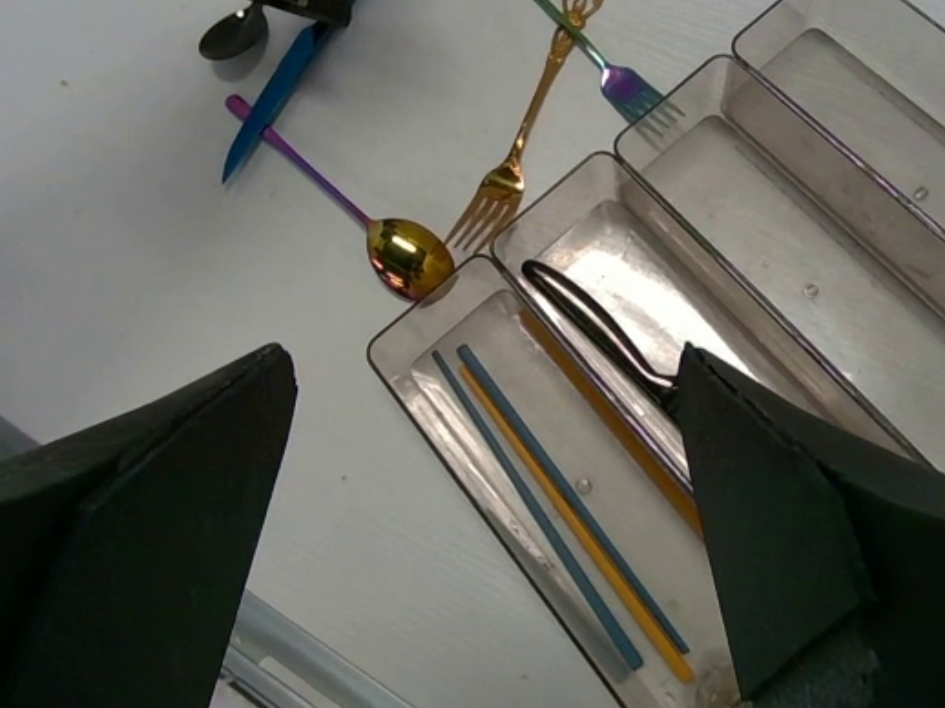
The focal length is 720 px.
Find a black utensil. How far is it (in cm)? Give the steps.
Pixel: (241, 30)
Edges: (199, 52), (265, 19)
Span in the image = sqrt((265 - 199)^2 + (52 - 19)^2) = 74 px
Physical span: about 4.8 cm
Depth = focal length * physical span / span in the image = 720 * 4.8 / 74 = 46.7 cm
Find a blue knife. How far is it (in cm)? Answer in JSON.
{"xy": [314, 35], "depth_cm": 47.2}
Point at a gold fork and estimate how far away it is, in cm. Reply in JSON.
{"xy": [491, 208], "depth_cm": 41.8}
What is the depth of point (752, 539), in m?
0.103
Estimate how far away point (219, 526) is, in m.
0.112
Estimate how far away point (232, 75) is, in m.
0.482
